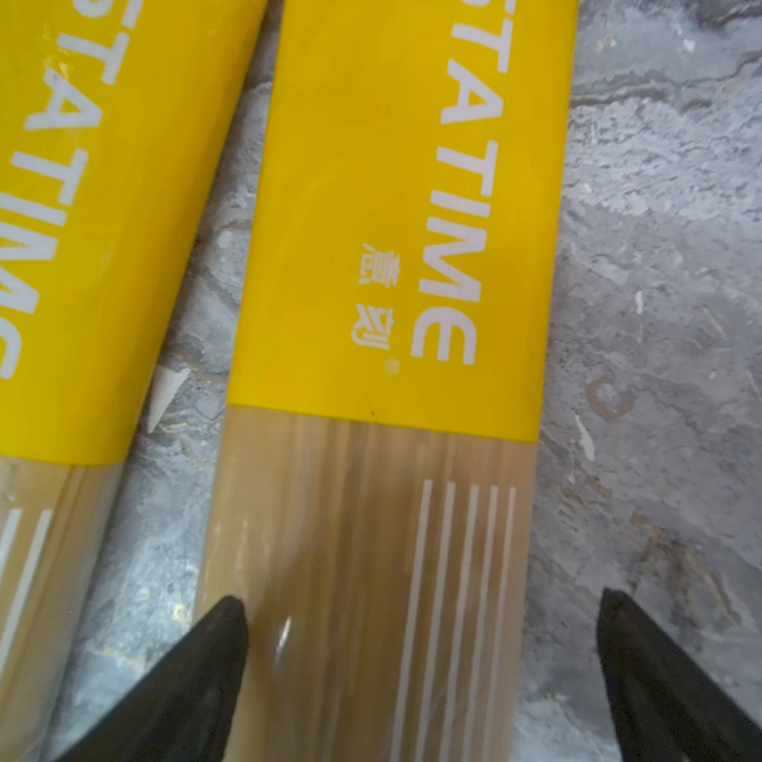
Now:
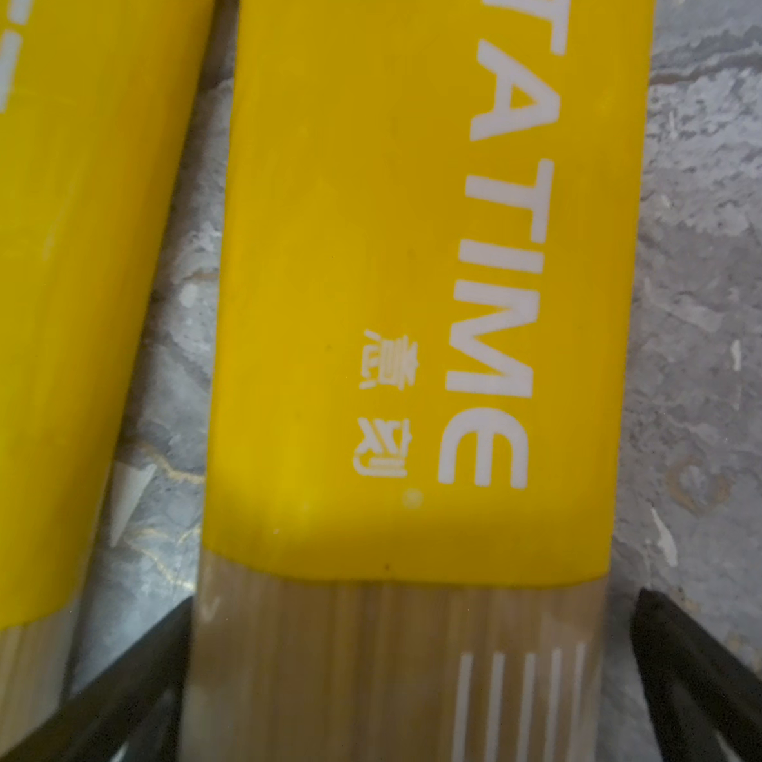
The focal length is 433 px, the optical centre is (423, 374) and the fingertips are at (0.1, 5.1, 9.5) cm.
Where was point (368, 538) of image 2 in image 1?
[359, 391]
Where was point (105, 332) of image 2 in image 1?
[166, 252]
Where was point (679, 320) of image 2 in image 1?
[596, 275]
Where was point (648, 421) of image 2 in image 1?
[573, 348]
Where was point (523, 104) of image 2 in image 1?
[477, 103]
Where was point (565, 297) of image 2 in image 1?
[505, 236]
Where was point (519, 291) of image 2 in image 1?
[472, 229]
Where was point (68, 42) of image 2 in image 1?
[160, 43]
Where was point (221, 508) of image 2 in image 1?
[252, 372]
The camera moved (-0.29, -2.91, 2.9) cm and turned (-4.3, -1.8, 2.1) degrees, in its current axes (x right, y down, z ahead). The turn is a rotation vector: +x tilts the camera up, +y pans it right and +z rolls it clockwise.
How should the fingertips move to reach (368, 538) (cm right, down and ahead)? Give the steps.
Same point in image 1: (359, 391)
Lens distortion: small
Without the rotation = (359, 391) rotated by (4.3, 1.8, -2.1) degrees = (373, 361)
Parallax in y = 361 − 538 = -177 px
Pixels from centre = 361 − 374 = -13 px
Depth = (focal length × move down − pixels from centre × move ahead) / parallax = (433 × (-2.91) − (-13) × 2.9) / (-177) = (-1260.03 − (-37.7)) / (-177) = -1222.33 / (-177) = 6.9 cm
Right of the camera ≈ -0.9 cm
Down from the camera ≈ 2.4 cm
Offset = (right, down, depth) − fingertips = (-0.9, 2.4, 6.9) − (0.1, 5.1, 9.5) = (-1.0, -2.7, -2.6) cm
Between the fingers? no
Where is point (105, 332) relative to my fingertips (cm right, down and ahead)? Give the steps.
Same point in image 1: (166, 252)
Lens distortion: small
Without the rotation = (166, 252) rotated by (4.3, 1.8, -2.1) degrees = (173, 228)
Parallax in y = 228 − 332 = -104 px
Pixels from centre = 228 − 374 = -146 px
Depth = (focal length × move down − pixels from centre × move ahead) / parallax = (433 × (-2.91) − (-146) × 2.9) / (-104) = (-1260.03 − (-423.4)) / (-104) = -836.63 / (-104) = 8.0 cm
Right of the camera = (x − centre x) × depth / focal length = (105 − 423) × 8.0 / 433 = -5.9 cm
Down from the camera = (y − centre y) × depth / focal length = (332 − 374) × 8.0 / 433 = -0.8 cm
Offset = (right, down, depth) − fingertips = (-5.9, -0.8, 8.0) − (0.1, 5.1, 9.5) = (-6.0, -5.9, -1.5) cm
Between the fingers? no
